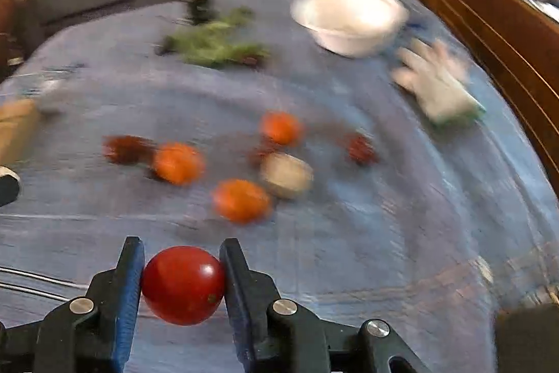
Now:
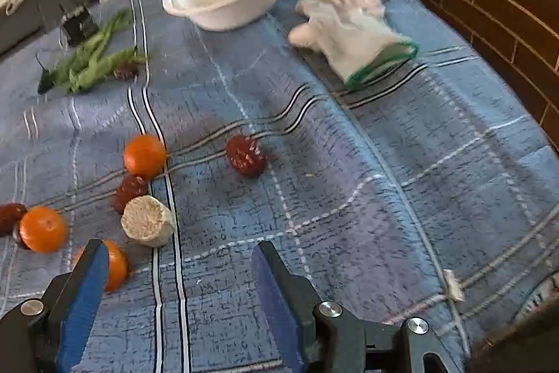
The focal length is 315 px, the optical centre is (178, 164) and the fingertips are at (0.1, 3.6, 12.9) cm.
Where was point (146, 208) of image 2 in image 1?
[288, 165]
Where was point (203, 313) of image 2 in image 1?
[320, 251]
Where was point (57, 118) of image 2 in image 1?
[180, 79]
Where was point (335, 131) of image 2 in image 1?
[422, 152]
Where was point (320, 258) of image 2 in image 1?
[402, 229]
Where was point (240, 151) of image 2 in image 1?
[358, 145]
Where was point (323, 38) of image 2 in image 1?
[417, 84]
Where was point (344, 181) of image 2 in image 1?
[426, 184]
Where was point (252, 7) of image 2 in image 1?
[367, 43]
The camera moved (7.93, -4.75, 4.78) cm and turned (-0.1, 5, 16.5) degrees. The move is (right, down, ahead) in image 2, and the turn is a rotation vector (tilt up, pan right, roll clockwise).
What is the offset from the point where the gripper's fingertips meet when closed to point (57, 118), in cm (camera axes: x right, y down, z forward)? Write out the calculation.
In image 1: (180, 79)
Lens distortion: too large to triangulate
Estimated depth ≈ 33.5 cm
Right of the camera ≈ -13.7 cm
Down from the camera ≈ -5.1 cm
Offset = (right, down, depth) - fingertips = (-13.7, -5.1, 33.5) - (0.1, 3.6, 12.9) = (-13.8, -8.7, 20.6) cm
Is that point where the fingertips would close? no
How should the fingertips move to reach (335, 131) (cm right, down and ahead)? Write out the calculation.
In image 1: (422, 152)
Lens distortion: too large to triangulate
Estimated depth ≈ 16.8 cm
Right of the camera ≈ 9.2 cm
Down from the camera ≈ -1.9 cm
Offset = (right, down, depth) - fingertips = (9.2, -1.9, 16.8) - (0.1, 3.6, 12.9) = (9.1, -5.5, 3.9) cm
Is that point where the fingertips would close? no
